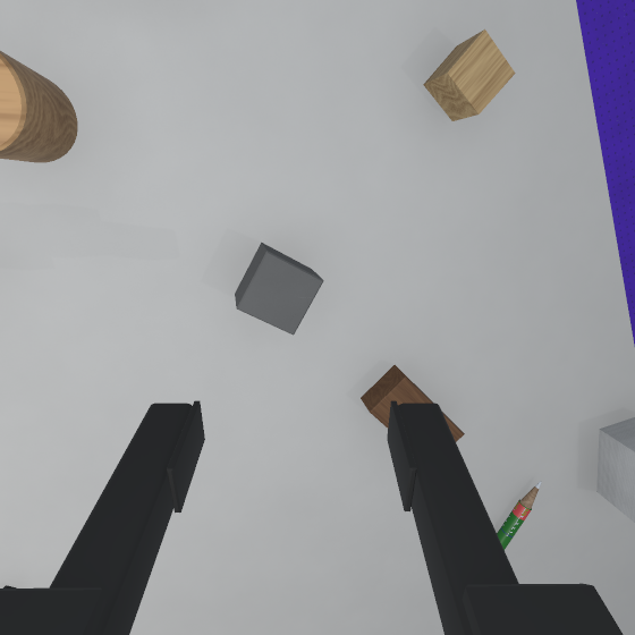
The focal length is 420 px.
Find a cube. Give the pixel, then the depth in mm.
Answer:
(470,77), 229 mm

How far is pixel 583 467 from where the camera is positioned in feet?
1.252

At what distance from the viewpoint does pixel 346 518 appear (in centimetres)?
34.1

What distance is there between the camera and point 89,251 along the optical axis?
9.49 inches

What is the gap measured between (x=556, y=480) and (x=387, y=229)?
0.286 meters

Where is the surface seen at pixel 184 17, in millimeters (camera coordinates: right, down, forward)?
(-69, -156, 218)

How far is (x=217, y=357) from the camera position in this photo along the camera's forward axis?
0.277m

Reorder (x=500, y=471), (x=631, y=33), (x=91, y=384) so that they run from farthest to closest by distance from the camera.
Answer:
(x=631, y=33), (x=500, y=471), (x=91, y=384)

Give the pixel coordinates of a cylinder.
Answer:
[33,115]

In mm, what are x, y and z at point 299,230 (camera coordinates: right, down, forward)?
(-11, -54, 263)

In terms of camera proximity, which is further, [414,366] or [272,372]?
[414,366]

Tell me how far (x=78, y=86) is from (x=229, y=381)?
187 mm

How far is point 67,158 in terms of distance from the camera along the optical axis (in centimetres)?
22.5

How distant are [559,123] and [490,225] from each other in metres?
0.078

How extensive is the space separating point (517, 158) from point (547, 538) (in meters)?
0.349

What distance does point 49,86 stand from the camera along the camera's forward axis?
19.4 centimetres

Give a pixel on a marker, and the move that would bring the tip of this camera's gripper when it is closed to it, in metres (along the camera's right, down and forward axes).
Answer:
[517,517], offset (0.183, 0.143, 0.233)

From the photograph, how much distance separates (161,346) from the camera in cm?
26.6

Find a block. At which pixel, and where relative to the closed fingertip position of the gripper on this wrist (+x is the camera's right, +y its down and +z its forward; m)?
(277,289), offset (-0.016, -0.049, 0.098)

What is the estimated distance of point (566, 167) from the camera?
0.289m

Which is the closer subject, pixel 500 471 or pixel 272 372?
pixel 272 372
